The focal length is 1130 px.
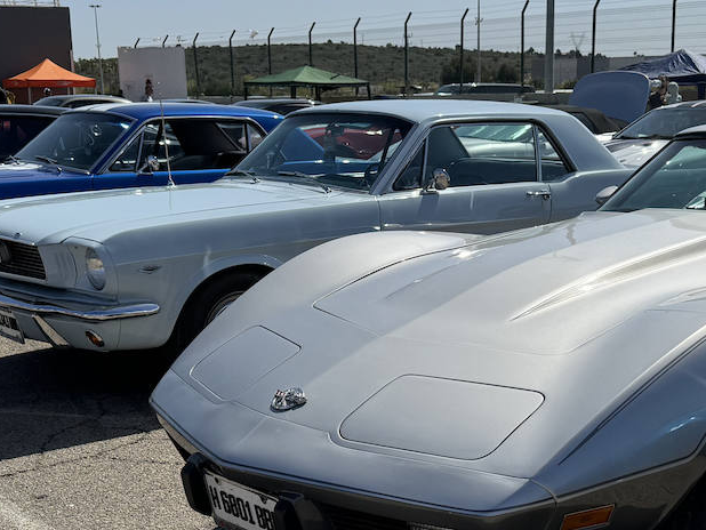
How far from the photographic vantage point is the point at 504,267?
3.60 meters

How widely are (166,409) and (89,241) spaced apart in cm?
234

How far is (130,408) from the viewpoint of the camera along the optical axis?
19.2 ft

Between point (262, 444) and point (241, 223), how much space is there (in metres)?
3.07

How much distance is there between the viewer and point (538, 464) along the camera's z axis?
260 cm

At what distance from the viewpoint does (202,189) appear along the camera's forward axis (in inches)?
265

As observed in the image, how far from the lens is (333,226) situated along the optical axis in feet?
20.4

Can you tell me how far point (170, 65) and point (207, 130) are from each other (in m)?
21.4

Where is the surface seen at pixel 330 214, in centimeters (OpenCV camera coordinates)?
(-12, -27, 623)

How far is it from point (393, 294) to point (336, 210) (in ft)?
8.94

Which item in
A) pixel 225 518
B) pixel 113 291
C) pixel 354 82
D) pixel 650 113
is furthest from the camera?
pixel 354 82

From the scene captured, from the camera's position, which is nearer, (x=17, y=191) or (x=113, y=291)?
(x=113, y=291)

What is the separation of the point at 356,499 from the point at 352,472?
7 centimetres

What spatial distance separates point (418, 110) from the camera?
269 inches

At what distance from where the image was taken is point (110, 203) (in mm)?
6390

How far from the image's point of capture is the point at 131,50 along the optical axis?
3007 centimetres

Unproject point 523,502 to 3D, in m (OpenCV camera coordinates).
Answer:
(0.39, 0.55, 2.54)

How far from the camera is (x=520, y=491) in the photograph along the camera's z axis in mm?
2556

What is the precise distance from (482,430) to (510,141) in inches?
178

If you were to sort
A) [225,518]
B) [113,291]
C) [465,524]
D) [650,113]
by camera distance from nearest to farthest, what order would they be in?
[465,524] < [225,518] < [113,291] < [650,113]

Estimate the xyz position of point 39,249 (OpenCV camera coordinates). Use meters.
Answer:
(-1.56, -0.07, 5.80)

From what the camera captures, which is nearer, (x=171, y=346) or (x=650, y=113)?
(x=171, y=346)

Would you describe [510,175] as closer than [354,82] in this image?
Yes
